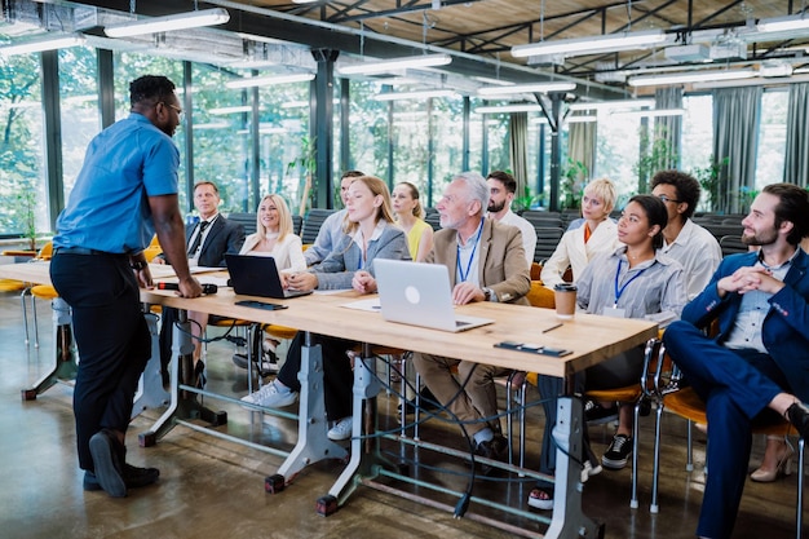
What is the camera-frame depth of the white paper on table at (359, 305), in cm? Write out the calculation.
Edges: (342, 306), (380, 301)
True size across the line of sight ≈ 14.9 cm
Size in the image = √((380 − 342)² + (306 − 301)²) = 38 px
Focal length ≈ 760 px
Depth = focal length × true size / size in the image = 760 × 14.9 / 38 = 298.0 cm
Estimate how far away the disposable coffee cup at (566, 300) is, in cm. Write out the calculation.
Edges: (565, 282), (565, 318)
True size across the line of sight ≈ 12.9 cm
Size in the image = 318 − 282 = 36 px
Depth = focal length × true size / size in the image = 760 × 12.9 / 36 = 272.3 cm
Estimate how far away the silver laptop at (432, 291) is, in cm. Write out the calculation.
Edges: (379, 308), (491, 321)
True size across the line of sight ≈ 37.2 cm
Size in the image = √((491 − 379)² + (321 − 308)²) = 113 px
Depth = focal length × true size / size in the image = 760 × 37.2 / 113 = 250.2 cm
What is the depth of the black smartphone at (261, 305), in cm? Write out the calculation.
Edges: (236, 301), (287, 308)
True size across the line of sight ≈ 19.9 cm
Size in the image = √((287 − 236)² + (308 − 301)²) = 51 px
Depth = focal length × true size / size in the image = 760 × 19.9 / 51 = 296.5 cm
